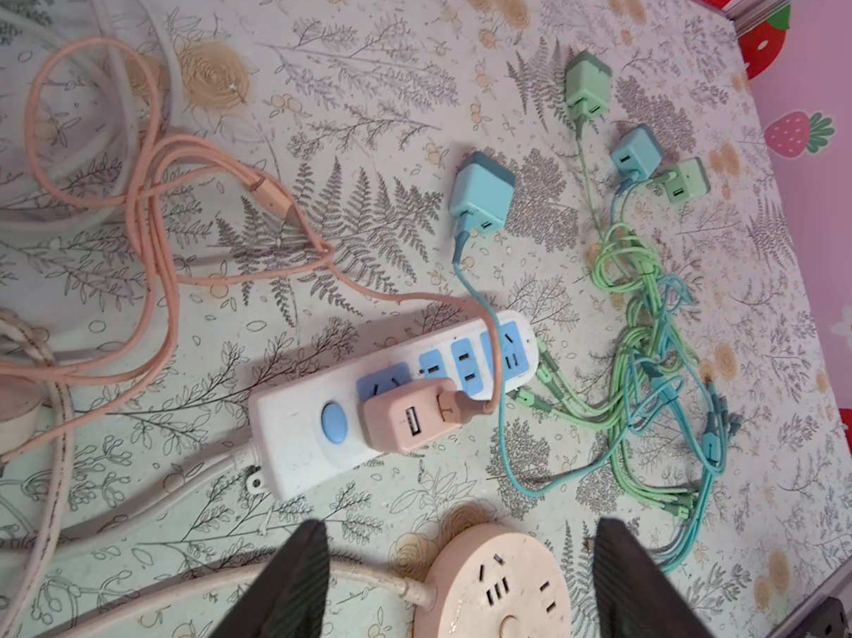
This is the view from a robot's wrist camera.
Between saying the white power strip located at [291, 423] is on the photo's right and saying it is on the photo's left, which is the mistake, the second or the first? The first.
In which direction, leftward or rightward from the camera, would a sideways sweep of the blue plug located at [479, 189] bring it into contact with the white power strip located at [291, 423]? Leftward.
If the picture loses rows of pixels from its top, does the round pink socket located at [499, 606] outlast the blue plug located at [479, 189]? Yes.
To stretch a string straight from the camera to one object, which needs the shorter string, the pink adapter located at [407, 416] or the blue plug located at [479, 189]? The pink adapter.
